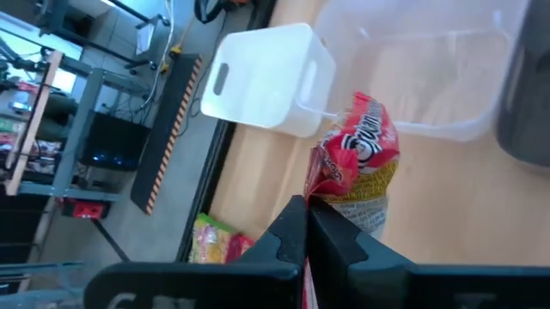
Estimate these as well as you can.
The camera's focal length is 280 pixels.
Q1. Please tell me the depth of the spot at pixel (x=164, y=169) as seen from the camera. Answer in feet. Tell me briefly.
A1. The distance between the lens and the spot at pixel (x=164, y=169) is 7.3 ft.

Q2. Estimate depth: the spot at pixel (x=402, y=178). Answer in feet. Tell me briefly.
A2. The spot at pixel (x=402, y=178) appears at a camera distance of 1.0 ft.

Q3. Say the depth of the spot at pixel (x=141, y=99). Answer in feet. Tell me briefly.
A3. The range from the camera to the spot at pixel (x=141, y=99) is 9.1 ft.

